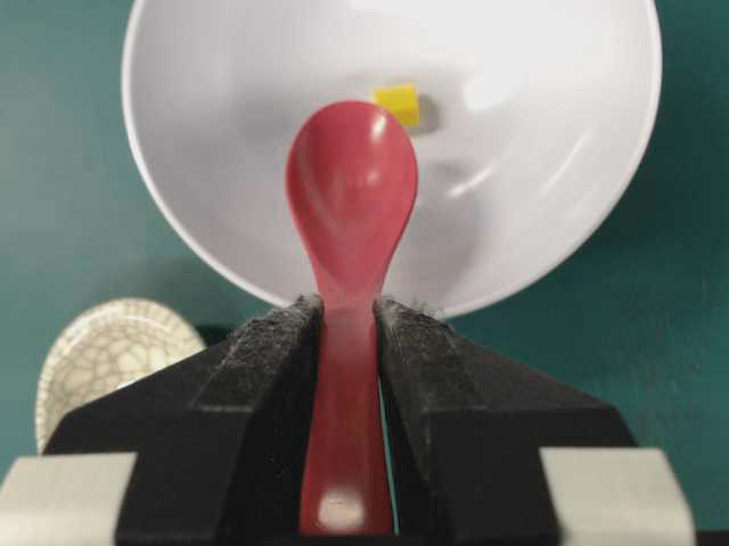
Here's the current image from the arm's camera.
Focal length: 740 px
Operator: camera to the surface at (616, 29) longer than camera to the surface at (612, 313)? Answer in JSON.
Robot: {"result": false}
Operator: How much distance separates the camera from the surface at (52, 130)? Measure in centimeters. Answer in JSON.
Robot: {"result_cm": 29}
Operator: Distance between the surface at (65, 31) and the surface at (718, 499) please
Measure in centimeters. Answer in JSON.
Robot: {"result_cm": 30}
